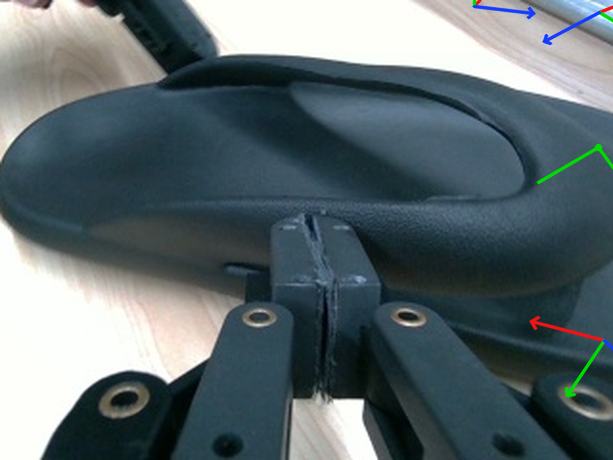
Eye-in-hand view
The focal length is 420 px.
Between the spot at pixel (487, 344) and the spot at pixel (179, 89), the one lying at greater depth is the spot at pixel (179, 89).
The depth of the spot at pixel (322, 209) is 0.102 meters.
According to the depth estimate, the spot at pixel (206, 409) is 0.052 meters from the camera.
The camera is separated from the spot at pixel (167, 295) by 0.161 meters.
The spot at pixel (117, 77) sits 0.239 meters from the camera.
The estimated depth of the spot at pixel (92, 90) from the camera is 0.235 meters.
